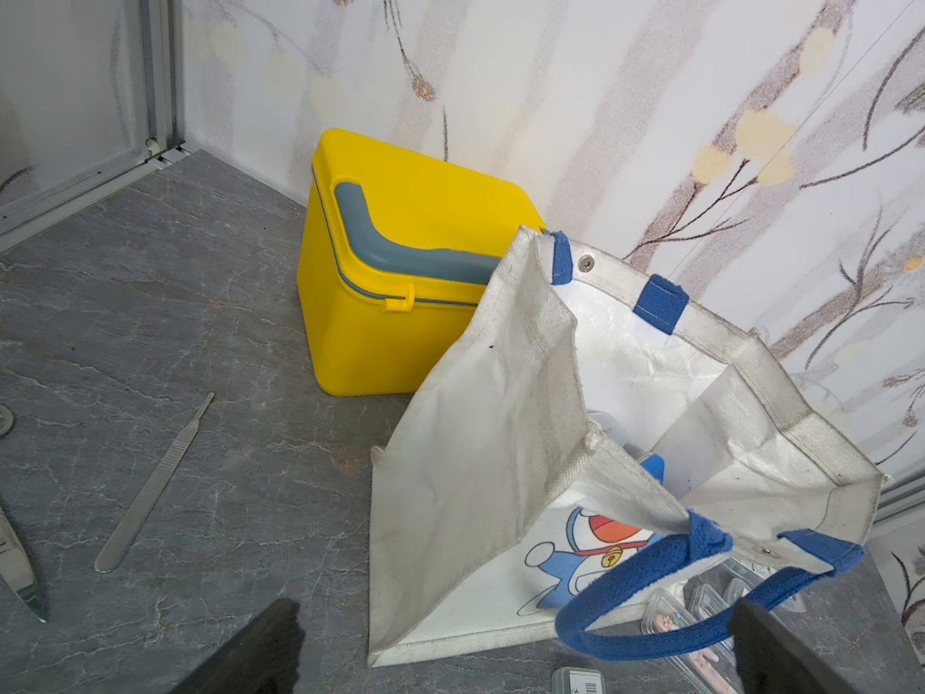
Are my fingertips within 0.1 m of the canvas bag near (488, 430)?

Nope

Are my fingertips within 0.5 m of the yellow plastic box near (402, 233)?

Yep

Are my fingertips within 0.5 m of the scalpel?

Yep

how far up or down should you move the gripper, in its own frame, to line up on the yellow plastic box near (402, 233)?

0.038 m up

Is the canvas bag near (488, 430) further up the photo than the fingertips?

Yep

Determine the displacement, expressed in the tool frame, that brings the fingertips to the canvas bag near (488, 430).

0.015 m left, 0.050 m down and 0.147 m forward

